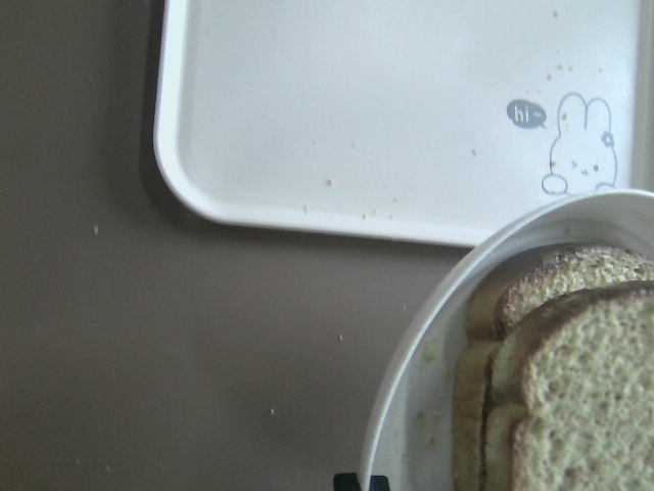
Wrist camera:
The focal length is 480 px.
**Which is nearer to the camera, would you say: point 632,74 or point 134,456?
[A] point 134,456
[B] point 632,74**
A

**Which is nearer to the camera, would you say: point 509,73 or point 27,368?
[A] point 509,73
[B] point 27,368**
B

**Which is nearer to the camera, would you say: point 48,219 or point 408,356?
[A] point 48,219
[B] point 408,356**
B

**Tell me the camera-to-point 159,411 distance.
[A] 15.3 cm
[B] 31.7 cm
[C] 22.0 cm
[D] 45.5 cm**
C

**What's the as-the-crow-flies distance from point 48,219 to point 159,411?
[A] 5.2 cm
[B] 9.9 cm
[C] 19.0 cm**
B

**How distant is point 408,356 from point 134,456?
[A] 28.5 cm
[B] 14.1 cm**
B

